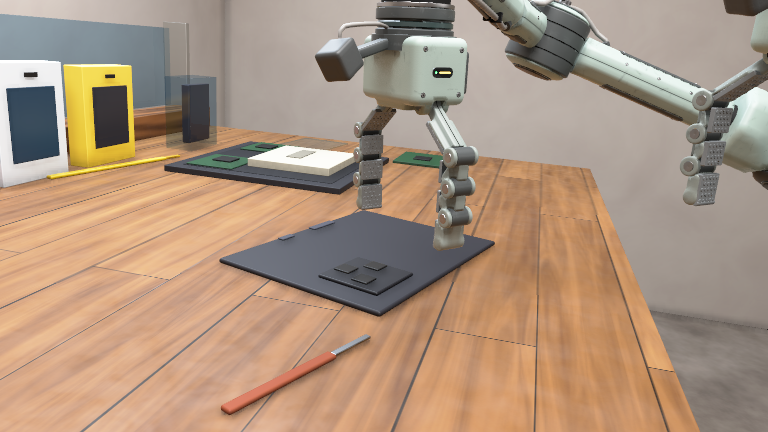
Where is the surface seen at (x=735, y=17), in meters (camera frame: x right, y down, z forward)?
(1.406, -0.794, 2.369)

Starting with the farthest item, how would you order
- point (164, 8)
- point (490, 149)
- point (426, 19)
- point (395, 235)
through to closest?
point (490, 149)
point (164, 8)
point (395, 235)
point (426, 19)

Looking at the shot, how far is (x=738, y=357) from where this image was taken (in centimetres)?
235.3

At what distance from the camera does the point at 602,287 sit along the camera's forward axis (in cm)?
88.2

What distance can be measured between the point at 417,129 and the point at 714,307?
1568mm

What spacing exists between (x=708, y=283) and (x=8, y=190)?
2.666 m

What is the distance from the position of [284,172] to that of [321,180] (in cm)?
11.0

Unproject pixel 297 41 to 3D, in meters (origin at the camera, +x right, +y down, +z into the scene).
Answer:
(-0.416, -0.839, 2.850)

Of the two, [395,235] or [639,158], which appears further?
[639,158]

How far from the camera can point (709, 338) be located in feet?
8.207

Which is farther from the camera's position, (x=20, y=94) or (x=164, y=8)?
(x=164, y=8)

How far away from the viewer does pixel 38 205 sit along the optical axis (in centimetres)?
107.1

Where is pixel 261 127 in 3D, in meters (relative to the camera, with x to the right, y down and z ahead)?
(-0.622, -0.449, 3.008)

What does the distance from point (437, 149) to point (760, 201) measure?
1.398 metres

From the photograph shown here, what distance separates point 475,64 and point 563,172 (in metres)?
1.062

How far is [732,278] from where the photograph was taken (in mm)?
2616

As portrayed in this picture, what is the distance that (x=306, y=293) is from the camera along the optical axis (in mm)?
783

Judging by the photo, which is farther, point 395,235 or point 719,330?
point 719,330

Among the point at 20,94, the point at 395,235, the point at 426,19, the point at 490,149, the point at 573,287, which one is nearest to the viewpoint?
the point at 426,19

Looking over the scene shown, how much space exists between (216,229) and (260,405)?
0.528m

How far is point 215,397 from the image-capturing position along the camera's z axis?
0.543m

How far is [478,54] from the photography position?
2653mm

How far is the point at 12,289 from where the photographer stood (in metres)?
0.730
